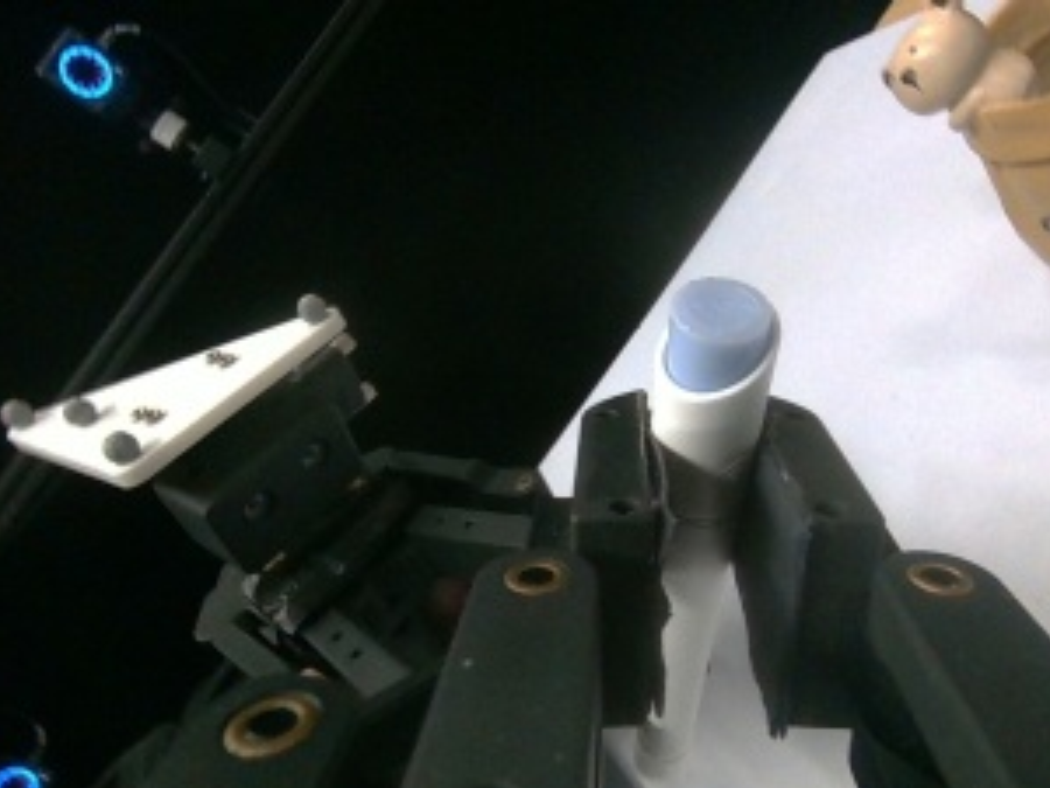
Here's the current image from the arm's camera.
For the blue end cap, is its width over 0.89 inches? no
How far away from the viewer does the blue end cap sit? Use inches. Roughly is fine. Tell me briefly. Roughly 3 inches from the viewpoint.
